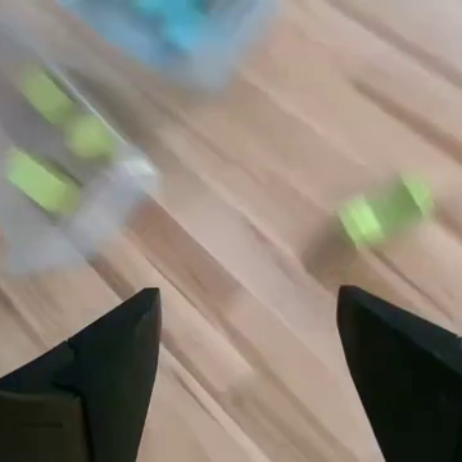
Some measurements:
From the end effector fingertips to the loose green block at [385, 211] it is 237 millimeters.
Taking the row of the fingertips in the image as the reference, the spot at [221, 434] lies below it.
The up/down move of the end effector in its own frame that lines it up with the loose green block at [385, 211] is 39 millimeters down.
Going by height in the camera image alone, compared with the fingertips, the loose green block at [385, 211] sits higher.
